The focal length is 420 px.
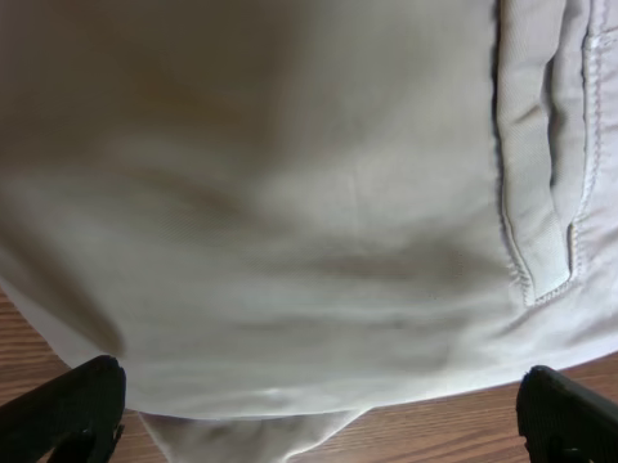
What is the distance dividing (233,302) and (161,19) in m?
0.10

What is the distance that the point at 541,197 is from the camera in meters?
0.16

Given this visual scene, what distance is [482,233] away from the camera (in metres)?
0.16

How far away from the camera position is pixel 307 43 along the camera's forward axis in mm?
124

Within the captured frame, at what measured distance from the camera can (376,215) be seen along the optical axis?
0.503ft

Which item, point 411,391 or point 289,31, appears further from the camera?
point 411,391

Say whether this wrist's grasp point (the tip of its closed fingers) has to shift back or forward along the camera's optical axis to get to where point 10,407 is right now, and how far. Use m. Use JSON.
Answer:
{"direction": "back", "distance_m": 0.026}

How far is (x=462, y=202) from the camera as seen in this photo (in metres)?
0.15

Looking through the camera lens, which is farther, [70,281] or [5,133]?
[70,281]

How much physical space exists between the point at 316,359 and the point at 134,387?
78 millimetres

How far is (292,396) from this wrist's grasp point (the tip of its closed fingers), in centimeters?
10.3

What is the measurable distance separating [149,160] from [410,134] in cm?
8.6

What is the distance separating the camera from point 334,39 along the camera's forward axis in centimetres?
12.4

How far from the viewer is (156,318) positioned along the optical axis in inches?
6.58

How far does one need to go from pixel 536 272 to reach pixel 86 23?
0.18 meters

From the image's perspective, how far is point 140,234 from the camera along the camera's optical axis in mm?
149

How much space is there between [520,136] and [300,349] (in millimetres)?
118

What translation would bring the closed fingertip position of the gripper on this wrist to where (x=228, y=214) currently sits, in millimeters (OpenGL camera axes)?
(-31, 40, -54)

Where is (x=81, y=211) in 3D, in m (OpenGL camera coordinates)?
(-0.075, 0.007, -0.141)

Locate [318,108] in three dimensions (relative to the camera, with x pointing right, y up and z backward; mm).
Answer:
(3, 39, -132)

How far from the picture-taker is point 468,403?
21.9cm

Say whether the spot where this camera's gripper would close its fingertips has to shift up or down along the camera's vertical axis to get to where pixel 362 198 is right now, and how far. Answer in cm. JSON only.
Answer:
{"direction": "up", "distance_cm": 4.6}

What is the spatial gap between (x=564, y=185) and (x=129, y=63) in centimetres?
15.7

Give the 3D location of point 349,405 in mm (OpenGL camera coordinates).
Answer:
(19, -83, -198)

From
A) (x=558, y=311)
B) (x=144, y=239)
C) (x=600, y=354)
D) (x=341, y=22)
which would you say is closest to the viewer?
(x=341, y=22)

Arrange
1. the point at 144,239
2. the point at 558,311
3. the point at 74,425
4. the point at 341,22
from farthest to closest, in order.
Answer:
the point at 558,311 → the point at 144,239 → the point at 341,22 → the point at 74,425

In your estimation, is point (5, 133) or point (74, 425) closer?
point (74, 425)
